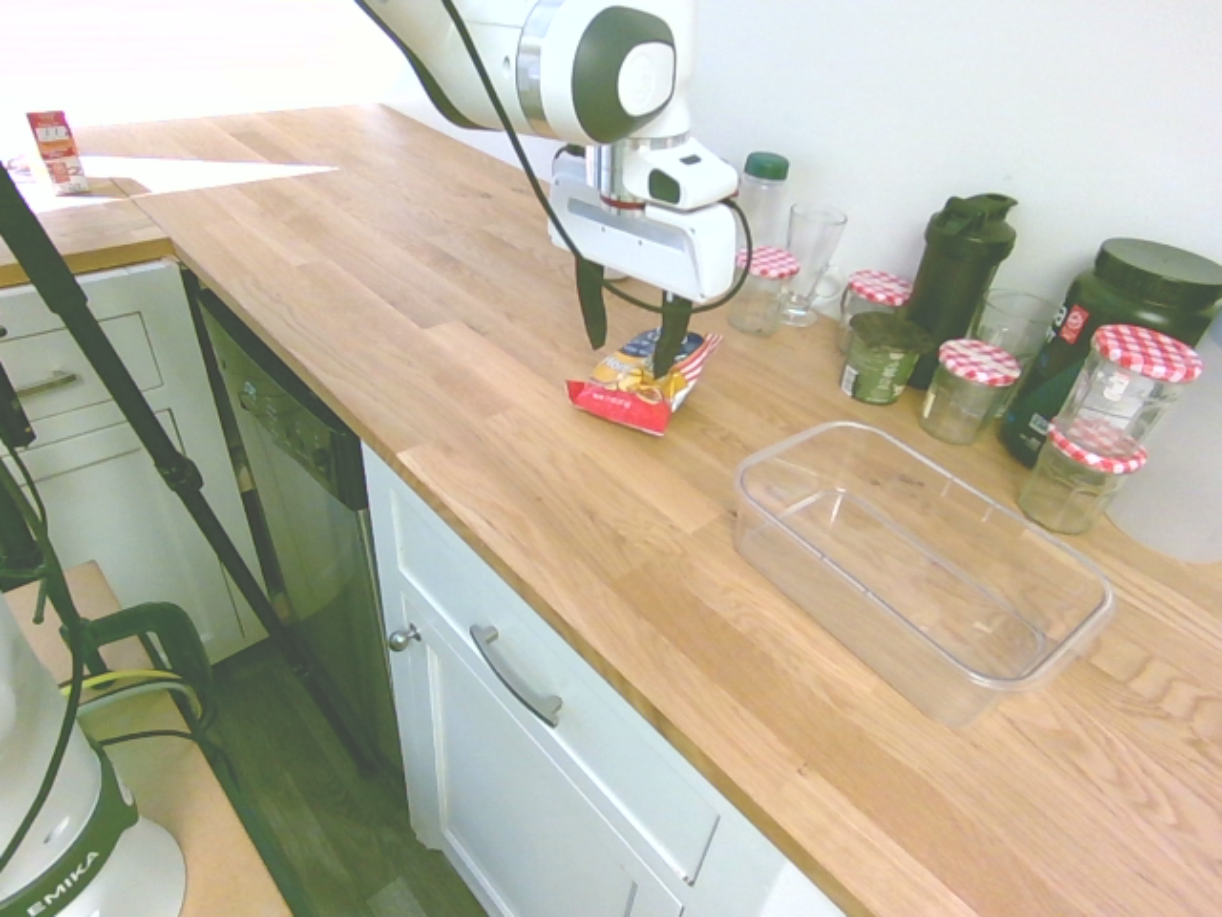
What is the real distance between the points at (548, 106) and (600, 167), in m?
0.111
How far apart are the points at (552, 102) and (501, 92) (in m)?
0.044
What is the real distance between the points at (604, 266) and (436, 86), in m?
0.232
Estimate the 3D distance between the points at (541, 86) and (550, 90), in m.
0.008
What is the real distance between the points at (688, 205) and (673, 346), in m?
0.152
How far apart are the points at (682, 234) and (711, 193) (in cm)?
4.2
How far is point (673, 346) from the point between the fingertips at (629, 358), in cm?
6.3
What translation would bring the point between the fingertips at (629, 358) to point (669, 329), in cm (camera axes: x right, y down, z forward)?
3.5, -1.6, -7.2
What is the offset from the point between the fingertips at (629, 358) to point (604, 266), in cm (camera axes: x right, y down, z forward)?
-2.5, -8.5, -2.6
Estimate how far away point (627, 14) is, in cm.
47.6
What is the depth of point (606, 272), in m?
0.720
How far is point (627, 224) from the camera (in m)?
0.645
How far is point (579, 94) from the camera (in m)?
0.478
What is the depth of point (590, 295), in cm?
72.4
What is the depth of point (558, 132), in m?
0.515
